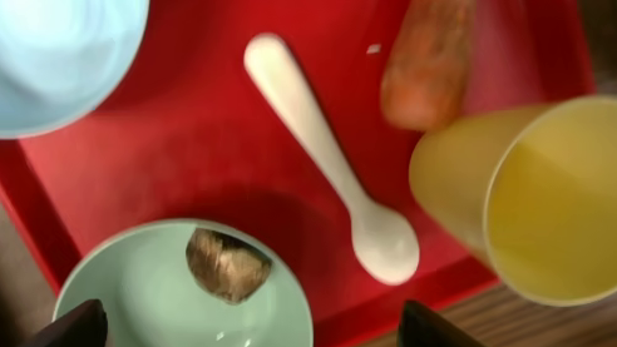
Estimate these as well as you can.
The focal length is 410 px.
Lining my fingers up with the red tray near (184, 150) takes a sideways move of 37 mm left.
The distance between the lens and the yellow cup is 188 mm.
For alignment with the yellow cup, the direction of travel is right.
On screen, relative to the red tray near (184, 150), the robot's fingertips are lower.
